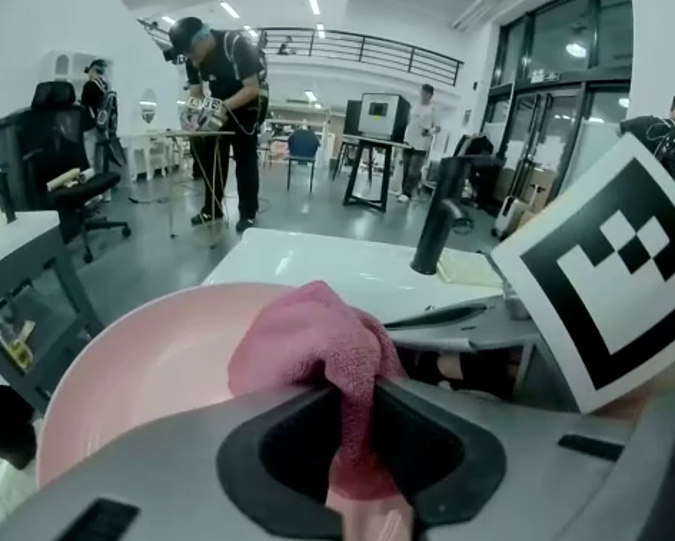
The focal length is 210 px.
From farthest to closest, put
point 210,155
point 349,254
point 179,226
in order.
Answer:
1. point 179,226
2. point 210,155
3. point 349,254

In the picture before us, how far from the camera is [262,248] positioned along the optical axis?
335mm

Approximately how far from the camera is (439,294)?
0.301 m

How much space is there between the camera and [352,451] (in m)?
0.088

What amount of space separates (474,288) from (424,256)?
4.05 inches

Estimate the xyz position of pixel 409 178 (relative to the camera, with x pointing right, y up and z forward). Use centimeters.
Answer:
(102.0, 133.0, 286.3)

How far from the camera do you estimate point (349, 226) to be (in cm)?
191.1

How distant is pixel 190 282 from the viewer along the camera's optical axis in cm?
100.6

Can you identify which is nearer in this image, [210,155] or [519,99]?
[210,155]

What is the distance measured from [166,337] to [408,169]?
3231 millimetres

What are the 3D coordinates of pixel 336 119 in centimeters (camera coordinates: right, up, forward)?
(-6.5, 377.8, 479.9)

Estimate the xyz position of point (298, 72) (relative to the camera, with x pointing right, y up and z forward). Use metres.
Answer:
(-1.024, 4.758, 4.131)

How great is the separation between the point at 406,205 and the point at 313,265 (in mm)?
2952

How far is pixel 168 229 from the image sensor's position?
4.634 feet

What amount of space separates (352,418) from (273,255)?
275 mm

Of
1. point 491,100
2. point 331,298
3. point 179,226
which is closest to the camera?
point 331,298

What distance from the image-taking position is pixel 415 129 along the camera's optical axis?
245.1 cm

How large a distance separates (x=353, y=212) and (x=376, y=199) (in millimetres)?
597

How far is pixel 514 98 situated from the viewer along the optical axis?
9.367 feet

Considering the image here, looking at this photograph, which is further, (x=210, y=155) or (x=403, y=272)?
(x=210, y=155)

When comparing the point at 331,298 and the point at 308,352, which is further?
the point at 331,298

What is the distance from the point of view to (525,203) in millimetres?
2022

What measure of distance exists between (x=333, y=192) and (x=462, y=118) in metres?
4.645
